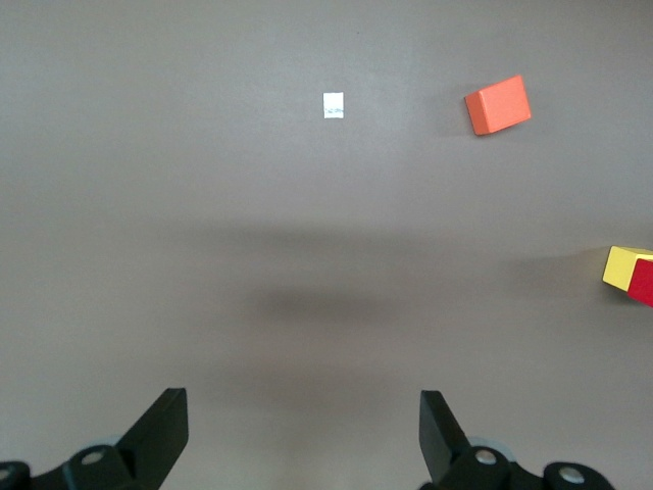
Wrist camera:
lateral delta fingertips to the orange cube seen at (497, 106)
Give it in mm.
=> 197 mm to the right.
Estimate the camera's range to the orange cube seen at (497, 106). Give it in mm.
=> 439 mm.
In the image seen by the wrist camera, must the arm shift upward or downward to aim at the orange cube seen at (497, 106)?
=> Up.
